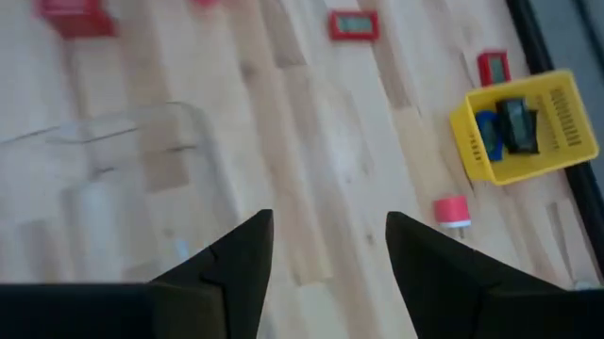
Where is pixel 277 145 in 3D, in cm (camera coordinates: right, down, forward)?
(-3.1, -3.1, 37.3)

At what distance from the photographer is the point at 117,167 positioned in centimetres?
34.2

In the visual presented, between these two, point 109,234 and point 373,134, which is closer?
point 109,234

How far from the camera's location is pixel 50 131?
0.34m

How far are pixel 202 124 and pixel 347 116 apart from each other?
0.18m

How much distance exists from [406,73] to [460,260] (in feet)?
1.28

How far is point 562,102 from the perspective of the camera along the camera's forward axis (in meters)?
0.39

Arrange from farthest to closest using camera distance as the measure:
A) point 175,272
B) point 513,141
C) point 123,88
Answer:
point 513,141 > point 123,88 > point 175,272

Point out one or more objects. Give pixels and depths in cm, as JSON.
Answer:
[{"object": "basket", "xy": [557, 137], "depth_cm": 40.3}]

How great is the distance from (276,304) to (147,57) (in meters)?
0.33

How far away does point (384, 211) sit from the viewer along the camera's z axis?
0.38 metres

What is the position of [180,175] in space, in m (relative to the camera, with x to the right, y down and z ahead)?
(-0.141, 0.005, 0.350)

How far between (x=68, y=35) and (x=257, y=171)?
0.879ft

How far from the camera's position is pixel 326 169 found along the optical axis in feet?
1.24

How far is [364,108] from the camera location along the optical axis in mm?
396

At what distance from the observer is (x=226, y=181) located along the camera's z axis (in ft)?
1.17

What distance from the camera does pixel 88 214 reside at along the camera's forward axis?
0.33 metres

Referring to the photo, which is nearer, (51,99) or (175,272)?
(175,272)
